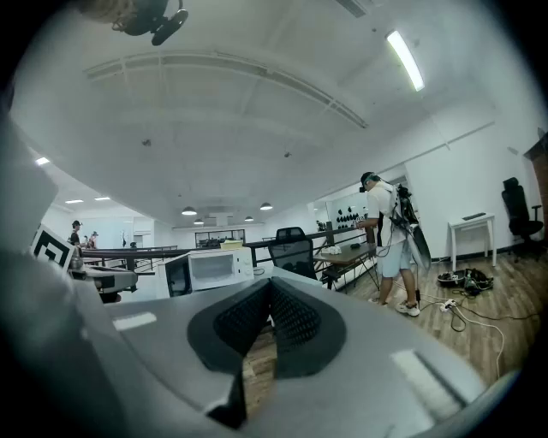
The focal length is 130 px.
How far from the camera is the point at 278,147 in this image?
3.570m

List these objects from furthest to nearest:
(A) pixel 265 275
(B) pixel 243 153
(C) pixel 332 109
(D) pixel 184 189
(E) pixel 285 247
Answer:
(D) pixel 184 189, (B) pixel 243 153, (C) pixel 332 109, (E) pixel 285 247, (A) pixel 265 275

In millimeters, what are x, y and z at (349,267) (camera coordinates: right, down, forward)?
(1657, 1106, 2396)

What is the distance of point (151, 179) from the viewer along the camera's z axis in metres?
3.265

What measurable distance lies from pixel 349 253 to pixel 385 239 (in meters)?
0.444

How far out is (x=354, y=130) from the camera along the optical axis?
2833 mm

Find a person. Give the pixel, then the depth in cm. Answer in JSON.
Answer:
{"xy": [390, 239], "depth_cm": 106.7}

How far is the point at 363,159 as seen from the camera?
9.105 feet

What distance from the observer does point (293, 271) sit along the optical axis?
4.431 feet

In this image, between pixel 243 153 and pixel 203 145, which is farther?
pixel 243 153

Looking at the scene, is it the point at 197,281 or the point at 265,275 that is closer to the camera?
the point at 197,281

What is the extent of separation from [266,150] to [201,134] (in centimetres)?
183.7

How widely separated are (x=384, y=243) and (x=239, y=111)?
10.856 ft

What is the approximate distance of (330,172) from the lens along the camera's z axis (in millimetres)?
3649

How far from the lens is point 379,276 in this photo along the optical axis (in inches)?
73.61

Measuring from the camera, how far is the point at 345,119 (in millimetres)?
2582

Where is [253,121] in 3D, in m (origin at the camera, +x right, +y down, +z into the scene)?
(-0.393, -2.126, 2.588)

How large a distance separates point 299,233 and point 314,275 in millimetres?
517

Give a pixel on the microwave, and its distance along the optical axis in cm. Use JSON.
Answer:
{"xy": [215, 266], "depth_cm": 102.6}
